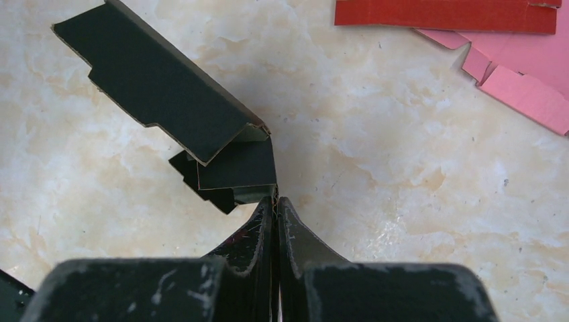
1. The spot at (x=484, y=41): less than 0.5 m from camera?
yes
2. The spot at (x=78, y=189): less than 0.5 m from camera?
yes
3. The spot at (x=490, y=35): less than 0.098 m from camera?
no
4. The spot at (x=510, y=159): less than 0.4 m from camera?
yes
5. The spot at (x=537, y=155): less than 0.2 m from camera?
no
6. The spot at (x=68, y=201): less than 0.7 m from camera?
yes
